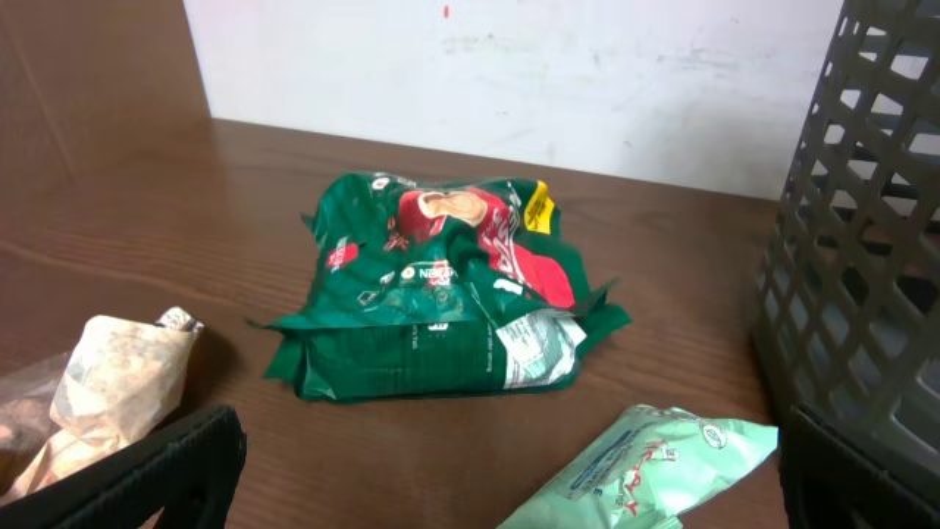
Question: please estimate depth for the pale green packet
(Unit: centimeters) Leave out the unit.
Answer: 21.5

Question: please estimate depth for the green Nescafe bag located at (456, 309)
(Unit: centimeters) Leave out the unit.
Answer: 27.5

Question: To center the pale green packet on the gripper's axis, what sideways and vertical motion is required, in centimeters? Leave out the unit. Use signs: + is right and down.
Answer: (+8.8, +10.0)

Question: Could you work out how far sideways the hand must move to line up with the green Nescafe bag located at (456, 309), in centimeters? Leave out the unit. Use signs: + is right.
Answer: -1.0

